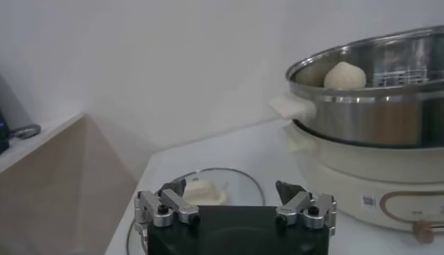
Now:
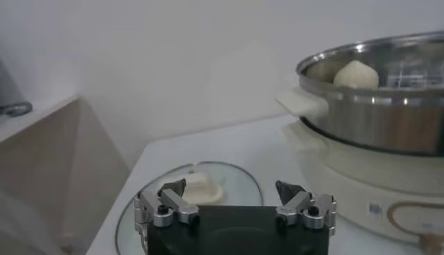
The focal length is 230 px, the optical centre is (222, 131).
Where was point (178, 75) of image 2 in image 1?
[177, 87]
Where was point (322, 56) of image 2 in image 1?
[310, 60]
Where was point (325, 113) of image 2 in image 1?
[314, 115]
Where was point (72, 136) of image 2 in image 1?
[79, 153]
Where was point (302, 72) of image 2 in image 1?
[291, 78]
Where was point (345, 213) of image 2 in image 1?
[341, 207]
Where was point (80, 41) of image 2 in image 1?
[82, 62]
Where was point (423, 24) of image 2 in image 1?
[407, 22]
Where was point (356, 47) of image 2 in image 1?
[343, 49]
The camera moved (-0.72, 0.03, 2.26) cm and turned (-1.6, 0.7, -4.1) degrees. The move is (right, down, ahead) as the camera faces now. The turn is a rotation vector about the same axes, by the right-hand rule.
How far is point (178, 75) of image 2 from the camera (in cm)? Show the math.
Match in image 1: (177, 87)
Lens distortion: small
Without the rotation = (177, 87) rotated by (1.6, -0.7, 4.1) degrees = (177, 77)
Shift in y = 77 - 75 = 2 px, too small to triangulate
Estimated depth: about 66.2 cm
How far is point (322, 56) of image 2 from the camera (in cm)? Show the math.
Match in image 1: (310, 60)
Lens distortion: small
Without the rotation = (310, 60) rotated by (1.6, -0.7, 4.1) degrees = (313, 60)
Shift in x = 313 - 322 = -9 px, too small to triangulate
Estimated depth: about 42.0 cm
